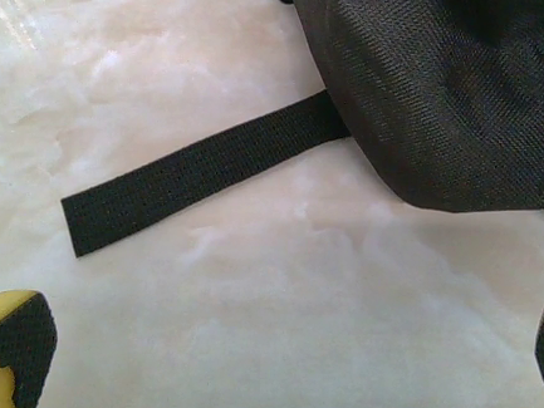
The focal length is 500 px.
Which horizontal direction does the loose strap at (199, 168) take toward the student bag at (486, 21) in this image, right or left? right
Is the student bag at (486, 21) at a larger or smaller distance from the camera than the loose strap at (199, 168)? Say farther or closer. closer
Against the loose strap at (199, 168), is the student bag at (486, 21) down or up in the picture? up
